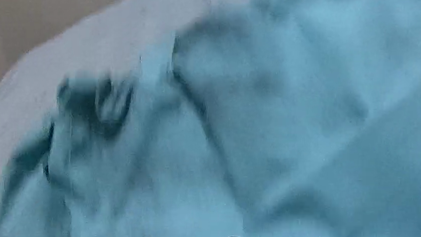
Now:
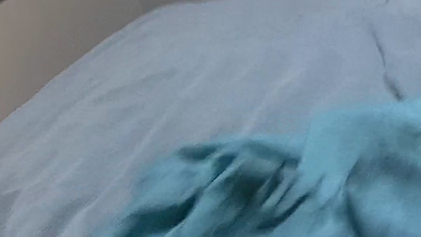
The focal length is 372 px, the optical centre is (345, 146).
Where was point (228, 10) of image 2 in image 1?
[85, 31]
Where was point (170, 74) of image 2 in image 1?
[45, 96]
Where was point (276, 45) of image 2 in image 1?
[125, 39]
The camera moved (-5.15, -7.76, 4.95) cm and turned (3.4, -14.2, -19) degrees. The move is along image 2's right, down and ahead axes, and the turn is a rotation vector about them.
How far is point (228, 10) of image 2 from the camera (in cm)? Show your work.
In image 1: (85, 31)
Lens distortion: too large to triangulate
Depth ~ 77.2 cm
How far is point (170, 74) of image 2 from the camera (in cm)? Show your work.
In image 1: (45, 96)
Lens distortion: too large to triangulate
Depth ~ 49.8 cm
